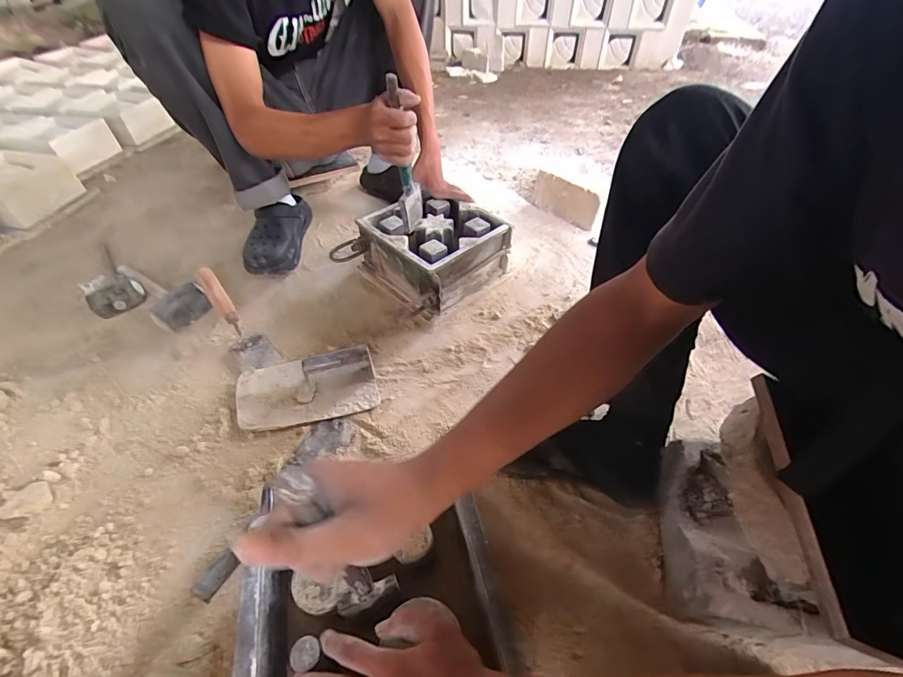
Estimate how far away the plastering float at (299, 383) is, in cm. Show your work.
Endpoints: (235, 407), (376, 375)
True size ≈ 23.6 cm
Size in pixels = √((376 - 235)² + (407 - 375)²) = 145 px
Focal length ≈ 400 px
Depth = focal length · true size / size in pixels = 400 · 23.6 / 145 = 65.1 cm
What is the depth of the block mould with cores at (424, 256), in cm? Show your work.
Endpoints: (328, 257), (509, 257)
True size ≈ 38.2 cm
Size in pixels = 509 - 328 = 181 px
Depth = focal length · true size / size in pixels = 400 · 38.2 / 181 = 84.4 cm
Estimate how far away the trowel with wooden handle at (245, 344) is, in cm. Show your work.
Endpoints: (198, 269), (271, 366)
True size ≈ 23.0 cm
Size in pixels = √((271 - 198)² + (366 - 269)²) = 121 px
Depth = focal length · true size / size in pixels = 400 · 23.0 / 121 = 76.0 cm
